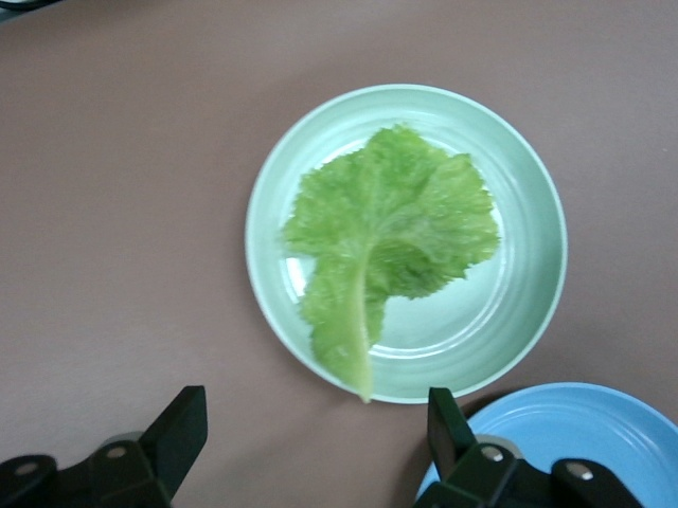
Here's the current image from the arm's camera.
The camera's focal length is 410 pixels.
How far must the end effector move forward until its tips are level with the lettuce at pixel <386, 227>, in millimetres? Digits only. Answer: 95
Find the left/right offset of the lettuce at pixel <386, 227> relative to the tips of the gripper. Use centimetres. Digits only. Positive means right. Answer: +3.7
